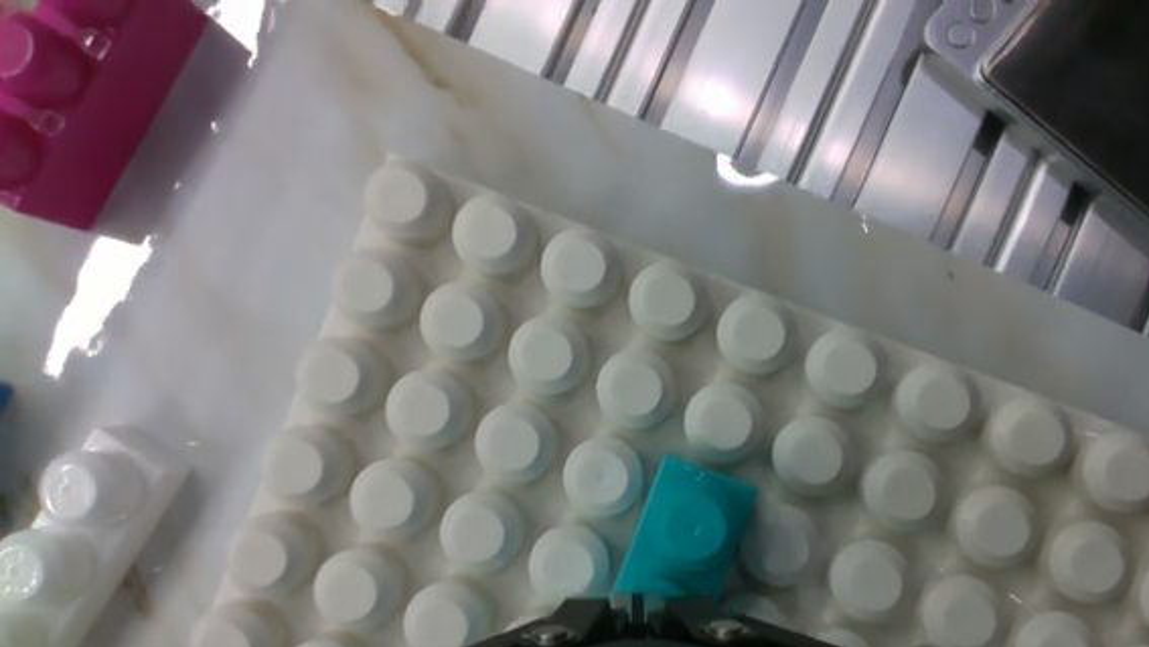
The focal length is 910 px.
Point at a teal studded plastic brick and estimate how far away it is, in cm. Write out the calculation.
Pixel: (696, 516)
Edges: (640, 522), (731, 556)
Apparent size = √((731 - 640)² + (556 - 522)²) = 97 px
Actual size ≈ 3.0 cm
Distance = focal length × actual size / apparent size = 910 × 3.0 / 97 = 28.1 cm
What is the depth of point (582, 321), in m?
0.32
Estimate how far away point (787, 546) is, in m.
0.30
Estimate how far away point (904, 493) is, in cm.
30.2
